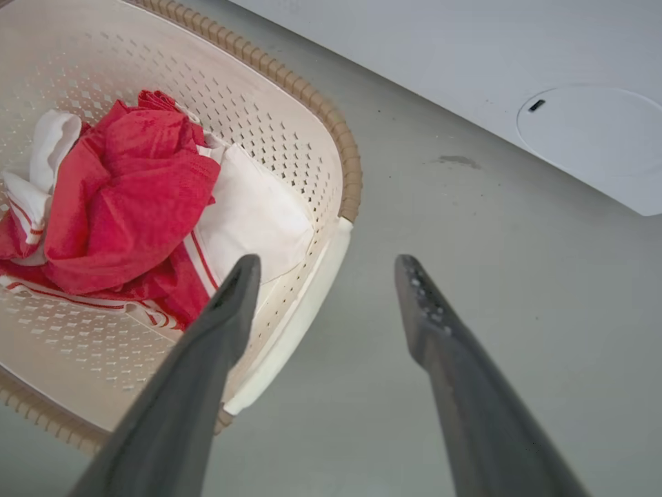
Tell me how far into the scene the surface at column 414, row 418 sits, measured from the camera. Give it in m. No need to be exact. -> That's 0.33 m.
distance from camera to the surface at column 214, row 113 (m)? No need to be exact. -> About 0.31 m.
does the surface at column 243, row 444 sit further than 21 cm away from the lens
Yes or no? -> Yes.
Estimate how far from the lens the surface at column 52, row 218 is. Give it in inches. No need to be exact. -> 10 in from the camera.
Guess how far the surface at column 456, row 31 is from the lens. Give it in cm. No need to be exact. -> Looks like 26 cm.
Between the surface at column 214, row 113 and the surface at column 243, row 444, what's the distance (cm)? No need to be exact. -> They're about 31 cm apart.
